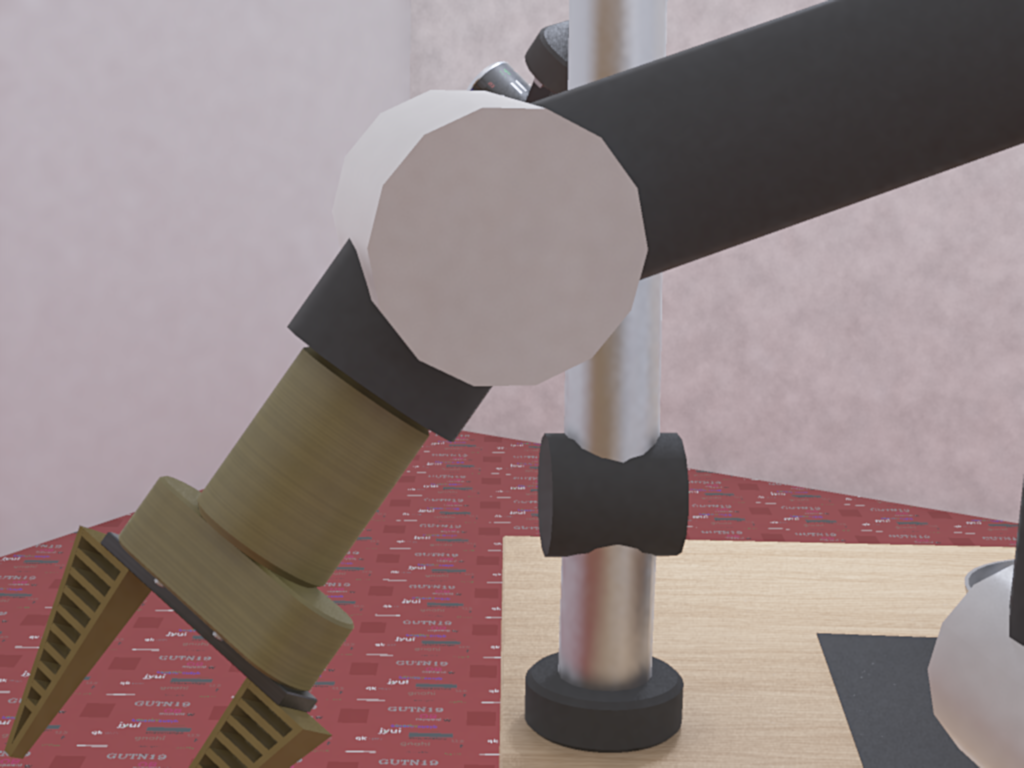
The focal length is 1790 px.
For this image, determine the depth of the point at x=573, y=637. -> 1.16 m
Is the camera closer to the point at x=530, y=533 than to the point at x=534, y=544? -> no
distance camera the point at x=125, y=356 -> 3.69 m
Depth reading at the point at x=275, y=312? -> 4.10 m
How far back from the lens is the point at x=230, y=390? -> 4.00 m
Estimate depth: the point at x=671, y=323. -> 4.19 m
